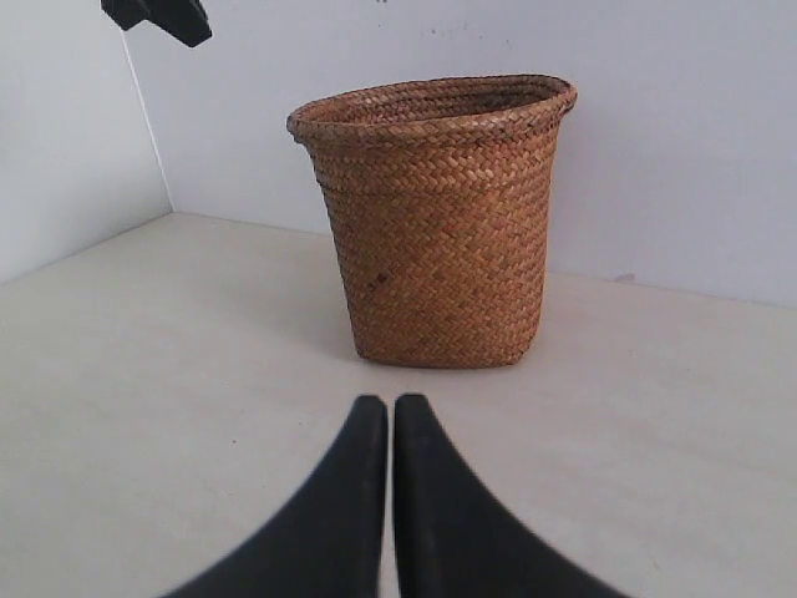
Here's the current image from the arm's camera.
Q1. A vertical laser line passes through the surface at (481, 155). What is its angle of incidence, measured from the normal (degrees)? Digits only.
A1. 77

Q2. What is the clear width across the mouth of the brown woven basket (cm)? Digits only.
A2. 26.3

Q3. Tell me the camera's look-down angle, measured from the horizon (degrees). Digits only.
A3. 27

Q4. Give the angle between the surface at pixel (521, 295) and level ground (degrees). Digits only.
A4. 90

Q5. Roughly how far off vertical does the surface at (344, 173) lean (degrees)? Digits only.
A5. 11

